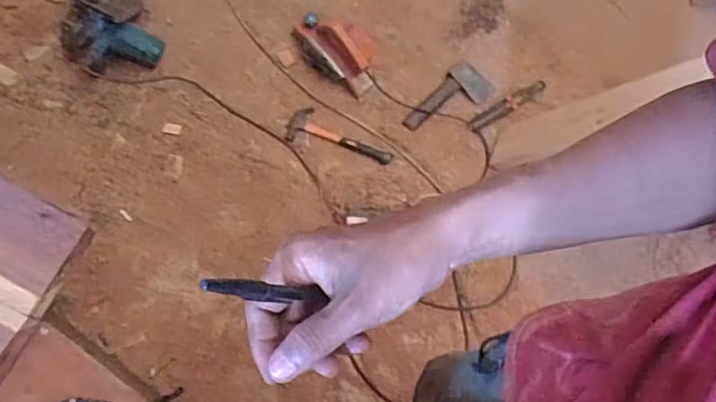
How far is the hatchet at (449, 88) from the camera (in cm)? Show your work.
Edges: (472, 65), (409, 130)
Real size ~ 23.2 cm
Size in pixels = sqrt((472 - 409)**2 + (130 - 65)**2) = 91 px
Focal length ~ 590 px
Distance = focal length * real size / size in pixels = 590 * 23.2 / 91 = 150.4 cm
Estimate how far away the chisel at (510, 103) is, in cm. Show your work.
Edges: (469, 128), (545, 82)
Real size ~ 22.8 cm
Size in pixels = sqrt((545 - 469)**2 + (128 - 82)**2) = 89 px
Distance = focal length * real size / size in pixels = 590 * 22.8 / 89 = 151.1 cm
